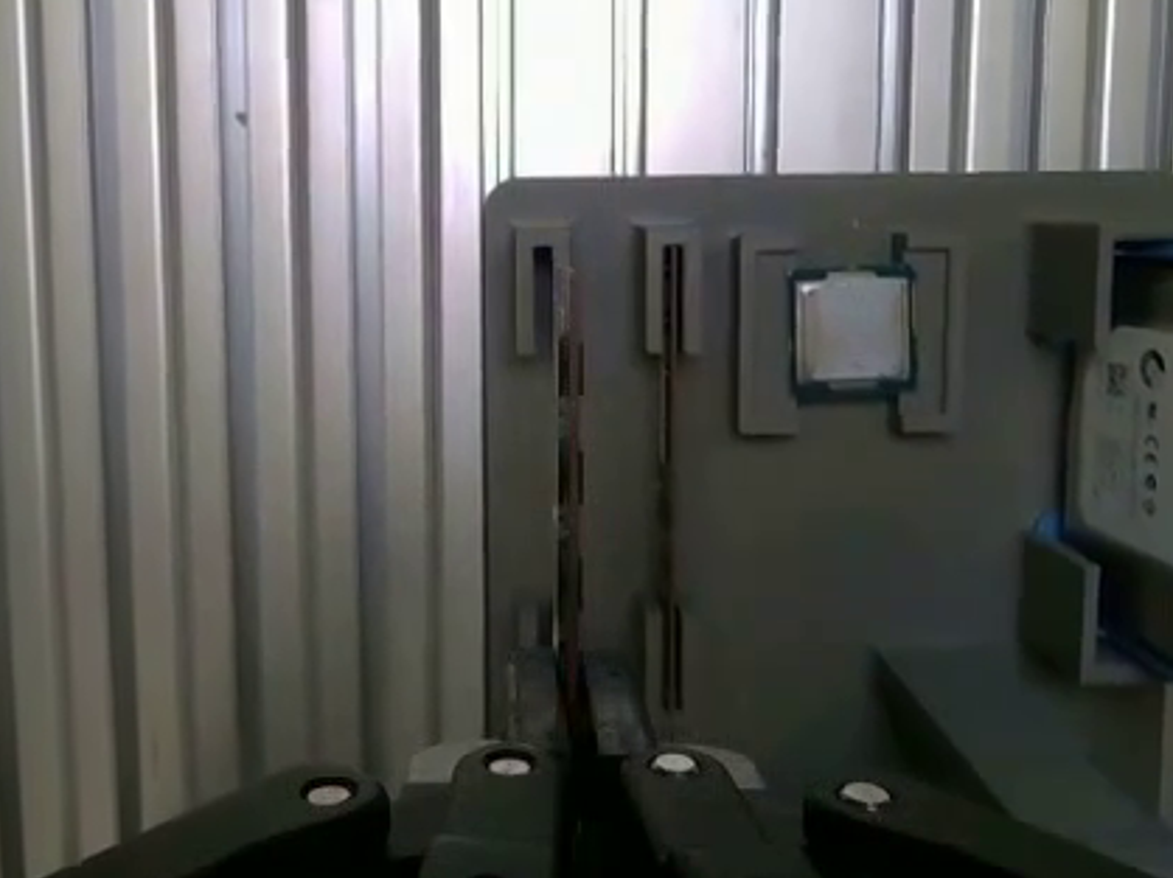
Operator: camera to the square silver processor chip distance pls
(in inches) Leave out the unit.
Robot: 12.3
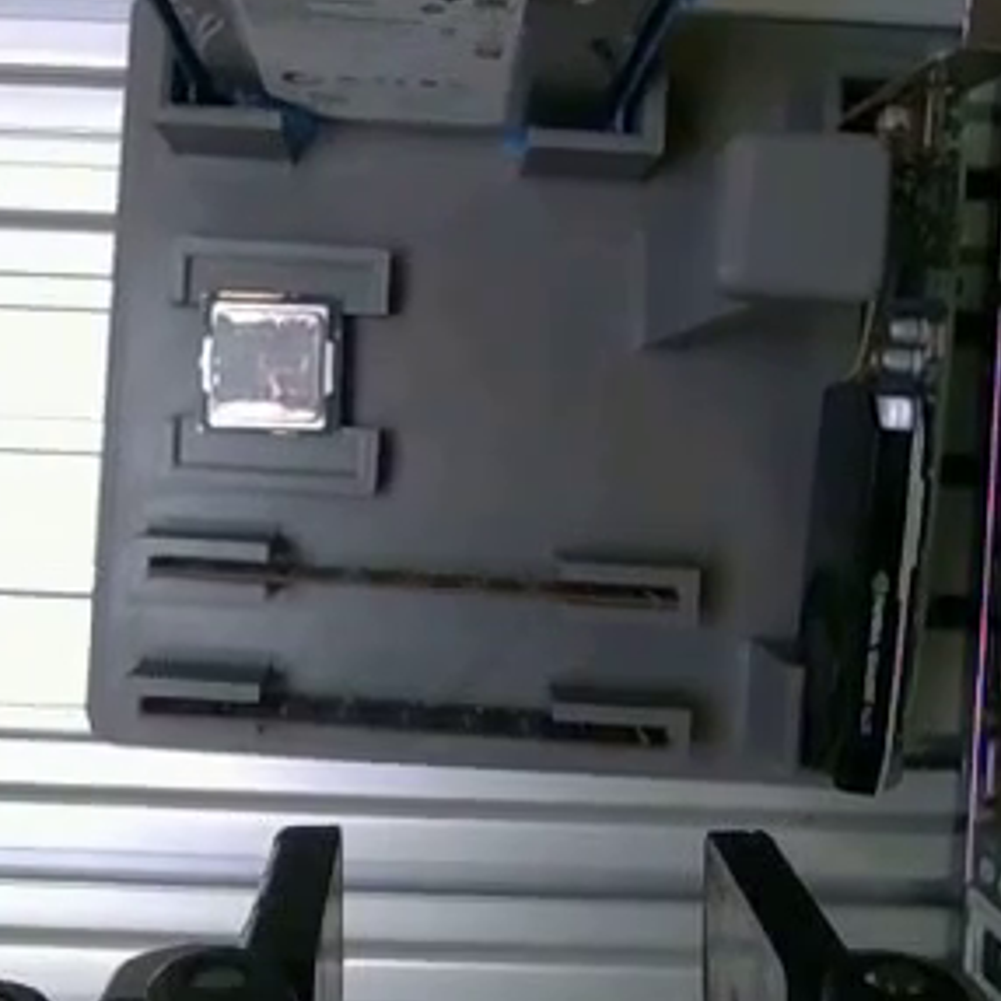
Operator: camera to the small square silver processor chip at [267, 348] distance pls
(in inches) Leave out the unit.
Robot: 14.2
